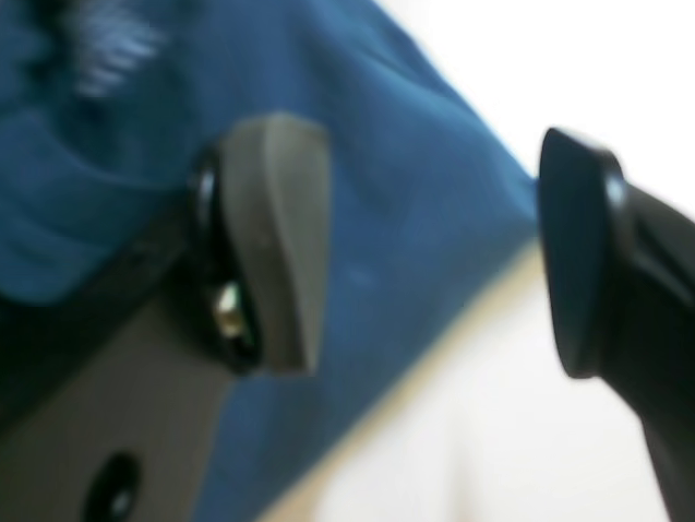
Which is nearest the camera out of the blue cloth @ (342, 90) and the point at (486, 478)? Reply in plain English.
The blue cloth @ (342, 90), by the look of it.
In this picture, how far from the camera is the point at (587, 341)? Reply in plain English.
Looks like 8.8cm.
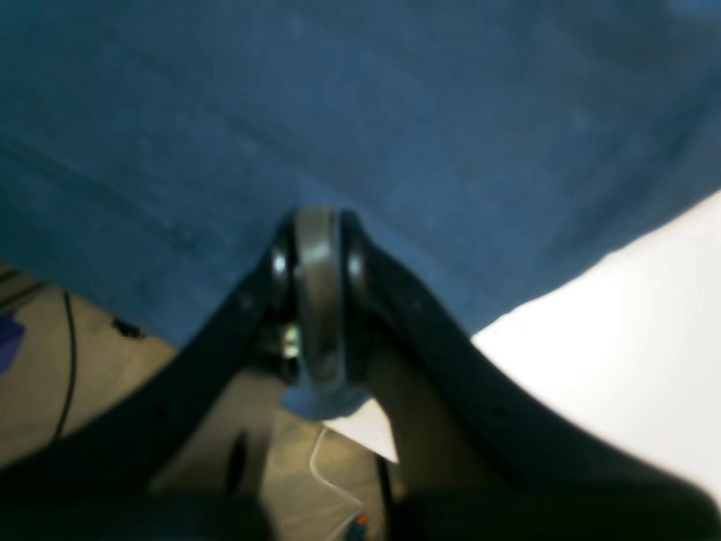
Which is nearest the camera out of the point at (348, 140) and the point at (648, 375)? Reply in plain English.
The point at (348, 140), by the look of it.
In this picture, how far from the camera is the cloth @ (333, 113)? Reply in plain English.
Looks like 13.0cm.
